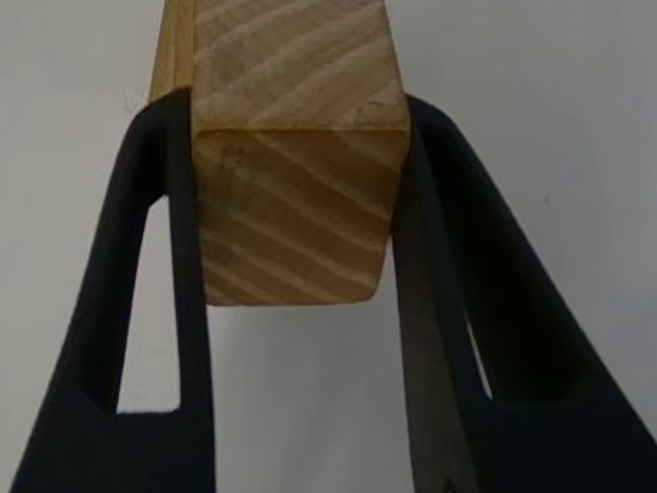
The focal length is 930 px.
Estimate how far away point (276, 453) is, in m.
0.223
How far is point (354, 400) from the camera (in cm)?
22.1
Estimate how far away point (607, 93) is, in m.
0.214
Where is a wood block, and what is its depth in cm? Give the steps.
Pixel: (334, 161)
Edges: (192, 129), (408, 129)
Span in the image = 408 - 192 = 216 px
True span ≈ 2.5 cm
Distance = focal length · true span / span in the image = 930 · 2.5 / 216 = 10.8 cm
